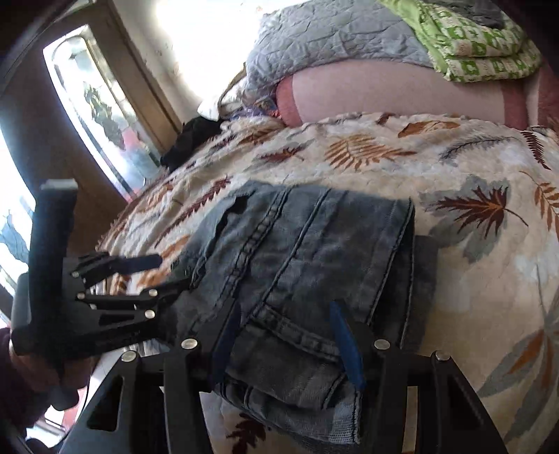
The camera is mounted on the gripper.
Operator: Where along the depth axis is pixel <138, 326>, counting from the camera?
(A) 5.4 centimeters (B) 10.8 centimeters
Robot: B
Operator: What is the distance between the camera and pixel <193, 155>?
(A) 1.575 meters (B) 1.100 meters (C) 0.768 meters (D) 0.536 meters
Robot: C
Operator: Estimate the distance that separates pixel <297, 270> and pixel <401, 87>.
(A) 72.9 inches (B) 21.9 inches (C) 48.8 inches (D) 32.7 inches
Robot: B
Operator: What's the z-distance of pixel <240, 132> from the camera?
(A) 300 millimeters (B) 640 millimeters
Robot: B
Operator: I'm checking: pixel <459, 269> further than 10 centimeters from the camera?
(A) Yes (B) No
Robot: A
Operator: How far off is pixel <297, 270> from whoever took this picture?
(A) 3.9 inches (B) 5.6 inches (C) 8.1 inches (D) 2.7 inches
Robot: B
